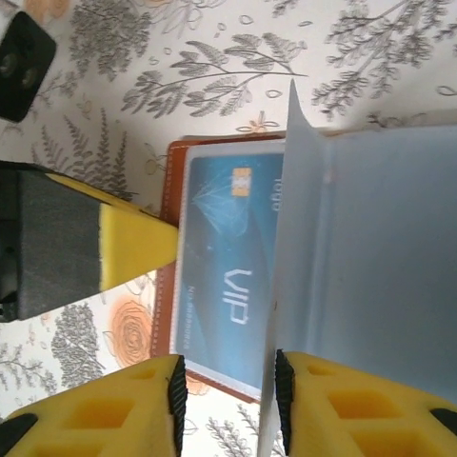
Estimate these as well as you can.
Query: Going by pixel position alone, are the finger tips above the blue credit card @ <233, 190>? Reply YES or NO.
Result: NO
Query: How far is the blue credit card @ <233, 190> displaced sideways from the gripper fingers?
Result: 0.2 cm right
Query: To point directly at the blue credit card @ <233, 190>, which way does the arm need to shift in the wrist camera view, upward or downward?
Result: Up
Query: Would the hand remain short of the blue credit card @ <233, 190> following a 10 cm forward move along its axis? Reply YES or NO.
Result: NO
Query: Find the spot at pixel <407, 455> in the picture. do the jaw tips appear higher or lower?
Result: Higher
